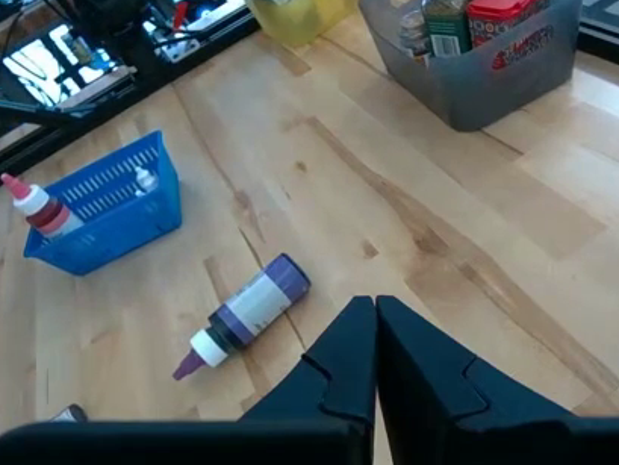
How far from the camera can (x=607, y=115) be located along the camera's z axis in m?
0.383

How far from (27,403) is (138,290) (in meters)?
0.129

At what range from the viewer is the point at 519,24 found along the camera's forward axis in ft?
1.195

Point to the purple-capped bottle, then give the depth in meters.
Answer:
(251,315), 0.358 meters

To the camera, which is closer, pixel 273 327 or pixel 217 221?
pixel 273 327

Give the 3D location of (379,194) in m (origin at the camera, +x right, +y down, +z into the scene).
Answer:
(0.061, -0.033, 0.427)

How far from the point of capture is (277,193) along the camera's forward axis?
0.484 metres

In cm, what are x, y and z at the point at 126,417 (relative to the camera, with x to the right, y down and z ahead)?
(-13.9, 14.1, 37.7)

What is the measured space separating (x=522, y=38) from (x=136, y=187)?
0.413m

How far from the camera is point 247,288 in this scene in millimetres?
366

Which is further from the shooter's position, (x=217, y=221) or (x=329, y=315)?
(x=217, y=221)

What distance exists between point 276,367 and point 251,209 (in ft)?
0.591

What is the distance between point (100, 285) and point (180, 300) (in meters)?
0.112

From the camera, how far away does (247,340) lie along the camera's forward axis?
0.361 metres

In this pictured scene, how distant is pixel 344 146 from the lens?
0.492 metres

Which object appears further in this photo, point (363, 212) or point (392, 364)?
point (363, 212)

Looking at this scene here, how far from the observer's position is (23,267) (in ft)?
1.902

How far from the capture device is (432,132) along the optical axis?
1.488 feet
